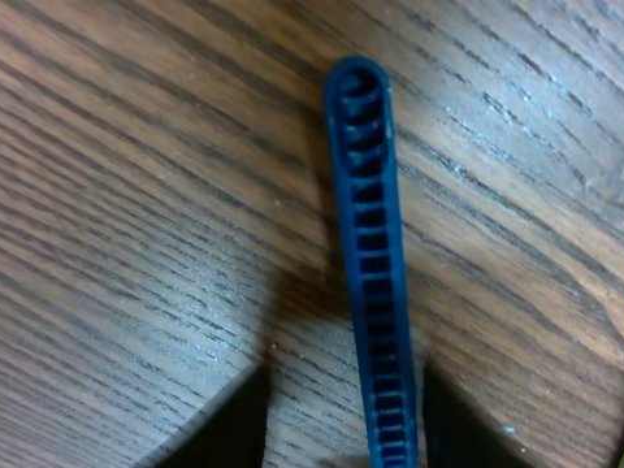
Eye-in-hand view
point (576, 44) depth estimate: 68 mm.
Distance (point (519, 304), point (349, 376)): 40 mm.
spatial distance point (395, 411) to point (371, 152): 58 mm.
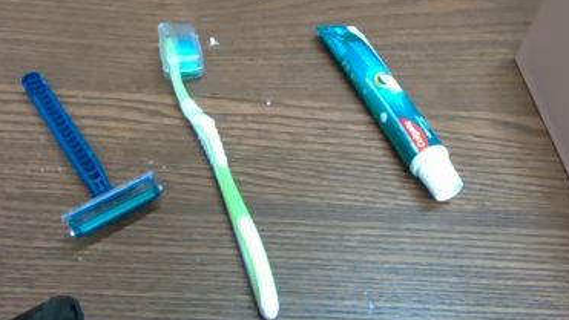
point (539, 109) depth estimate: 303 mm.
Distance (point (157, 314), point (181, 277)): 18 mm.
spatial distance point (539, 109) to point (321, 63): 143 mm.
